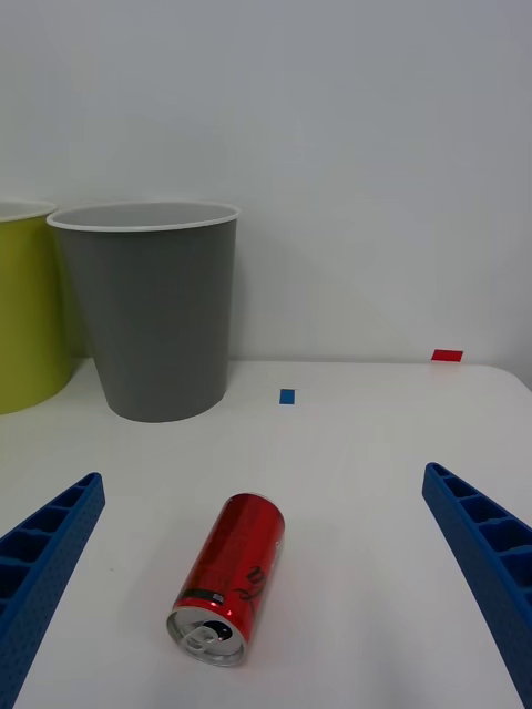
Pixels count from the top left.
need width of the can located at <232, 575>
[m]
0.050
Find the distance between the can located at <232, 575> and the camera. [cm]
27.8
